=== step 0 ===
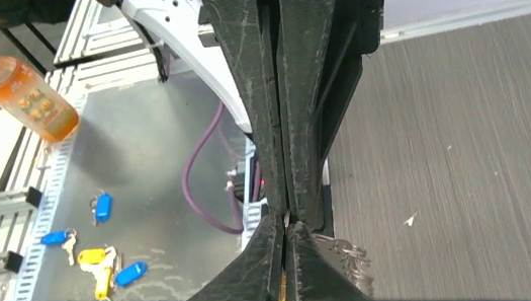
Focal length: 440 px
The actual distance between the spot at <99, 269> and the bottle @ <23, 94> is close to 31.4 centimeters.
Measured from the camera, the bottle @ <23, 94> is 73.7 centimeters away.
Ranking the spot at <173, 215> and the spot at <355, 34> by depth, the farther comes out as the spot at <173, 215>.
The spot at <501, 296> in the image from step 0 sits 46.5 centimeters from the camera.
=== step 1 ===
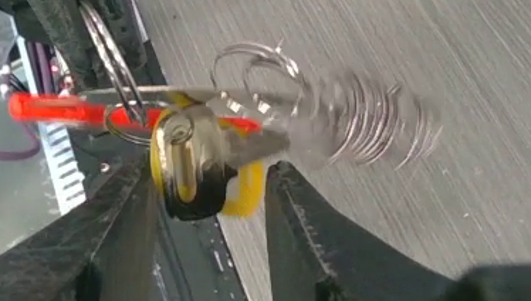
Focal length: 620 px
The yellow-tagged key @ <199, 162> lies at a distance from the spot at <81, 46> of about 3.9 centimeters.
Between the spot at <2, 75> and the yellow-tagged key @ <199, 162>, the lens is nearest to the yellow-tagged key @ <199, 162>.
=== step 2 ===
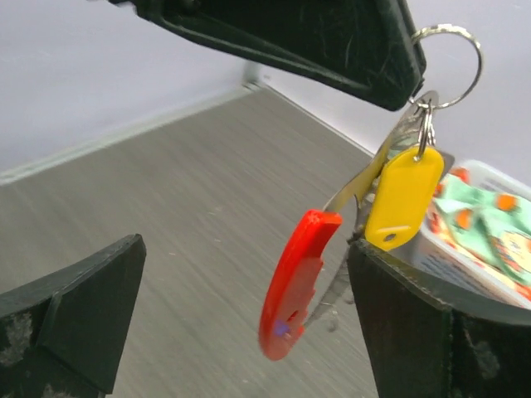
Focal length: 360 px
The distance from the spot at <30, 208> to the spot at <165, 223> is 20.1 centimeters.
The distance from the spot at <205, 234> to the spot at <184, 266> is 6.8 centimeters.
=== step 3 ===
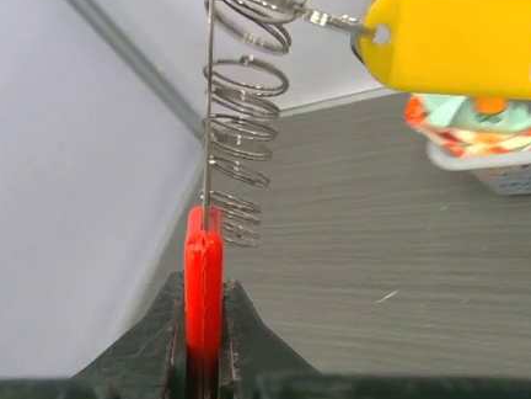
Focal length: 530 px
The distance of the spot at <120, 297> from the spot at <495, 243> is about 62.9 centimeters.
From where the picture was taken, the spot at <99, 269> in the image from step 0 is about 64.9 centimeters away.
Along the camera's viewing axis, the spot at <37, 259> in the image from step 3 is 81.0 centimeters out.
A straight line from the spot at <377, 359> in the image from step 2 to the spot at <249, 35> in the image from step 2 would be 11.1 centimeters long.
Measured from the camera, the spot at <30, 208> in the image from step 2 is 52.2 centimeters away.
